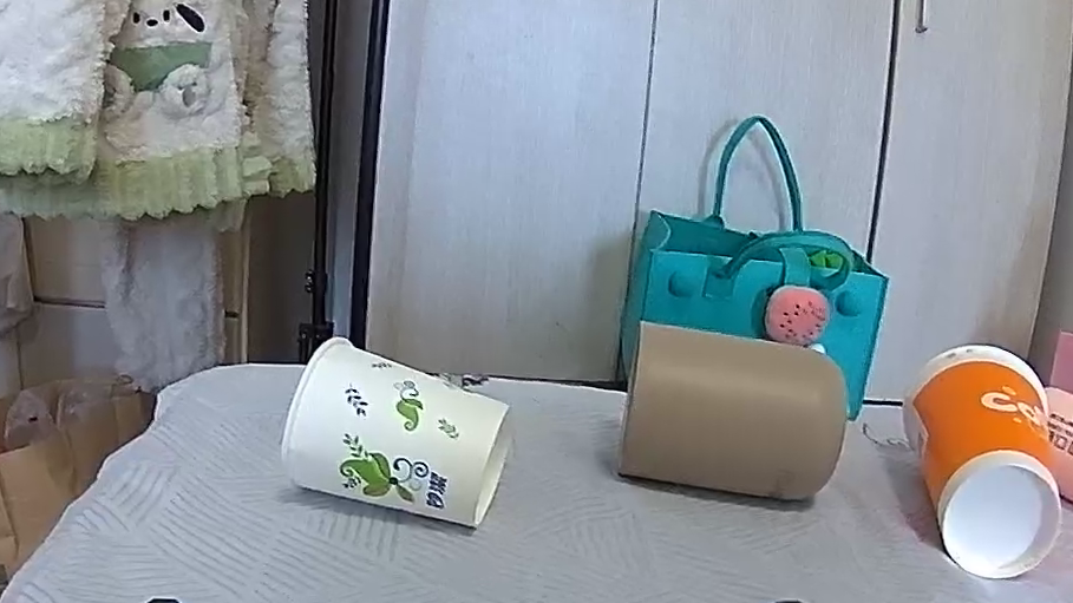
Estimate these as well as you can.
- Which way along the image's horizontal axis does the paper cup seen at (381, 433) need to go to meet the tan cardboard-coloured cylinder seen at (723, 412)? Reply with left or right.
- right
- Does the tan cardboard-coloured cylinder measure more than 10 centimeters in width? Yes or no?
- no
